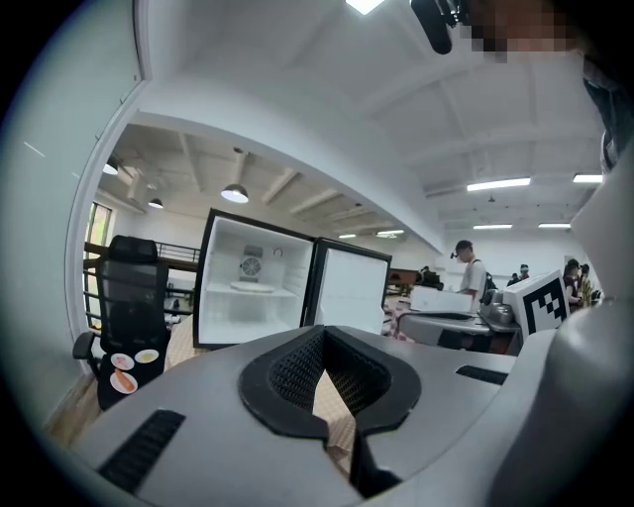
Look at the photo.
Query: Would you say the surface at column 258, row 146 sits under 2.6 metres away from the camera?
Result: yes
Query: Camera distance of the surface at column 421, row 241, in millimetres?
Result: Roughly 3592 millimetres.
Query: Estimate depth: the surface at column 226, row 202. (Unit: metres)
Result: The surface at column 226, row 202 sits about 4.205 metres away.
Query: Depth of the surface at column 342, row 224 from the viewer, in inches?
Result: Approximately 216.0 inches.
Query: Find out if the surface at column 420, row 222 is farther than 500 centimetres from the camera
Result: no
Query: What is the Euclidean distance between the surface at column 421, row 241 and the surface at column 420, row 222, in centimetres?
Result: Roughly 63.3 centimetres.
